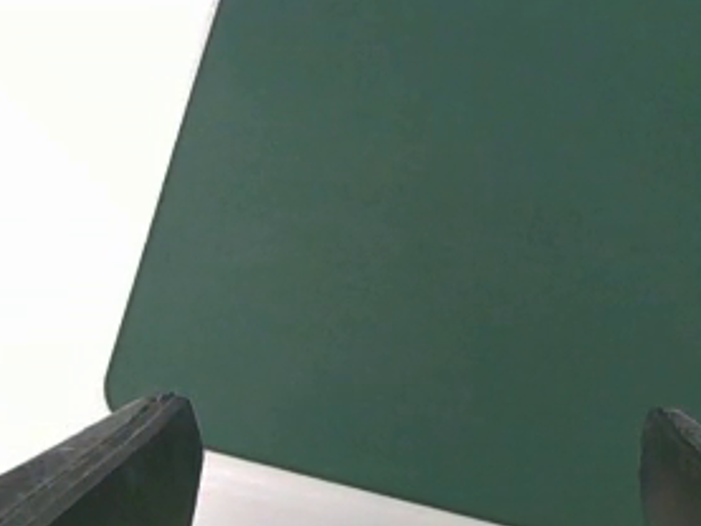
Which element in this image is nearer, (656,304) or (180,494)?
(180,494)

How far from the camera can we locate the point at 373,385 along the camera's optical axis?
12.74 inches

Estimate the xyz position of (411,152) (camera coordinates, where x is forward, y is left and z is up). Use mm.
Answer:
(334, -21, 37)

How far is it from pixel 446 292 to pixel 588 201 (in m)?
0.06

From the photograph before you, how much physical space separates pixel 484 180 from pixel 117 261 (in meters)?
0.12

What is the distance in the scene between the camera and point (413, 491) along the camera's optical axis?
0.32 m

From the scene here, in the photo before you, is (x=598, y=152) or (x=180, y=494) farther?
(x=598, y=152)

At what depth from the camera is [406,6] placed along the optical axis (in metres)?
0.34

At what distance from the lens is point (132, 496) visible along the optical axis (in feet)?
0.43

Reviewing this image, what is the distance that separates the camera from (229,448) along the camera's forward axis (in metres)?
0.32

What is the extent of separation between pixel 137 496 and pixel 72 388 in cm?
19.7

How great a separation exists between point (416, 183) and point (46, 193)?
11.9 centimetres

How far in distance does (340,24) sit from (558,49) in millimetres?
75

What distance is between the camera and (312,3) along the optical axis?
340mm

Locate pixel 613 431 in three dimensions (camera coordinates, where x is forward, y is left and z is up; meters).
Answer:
(0.324, -0.088, -0.056)

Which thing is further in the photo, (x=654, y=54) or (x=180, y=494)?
(x=654, y=54)

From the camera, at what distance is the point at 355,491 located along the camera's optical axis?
12.58 inches

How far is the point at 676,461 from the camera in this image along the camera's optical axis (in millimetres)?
126

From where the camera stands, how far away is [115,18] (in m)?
0.34

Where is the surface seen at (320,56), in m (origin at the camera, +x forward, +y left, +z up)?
(0.337, 0.009, 0.069)

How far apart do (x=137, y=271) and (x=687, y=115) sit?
0.635ft
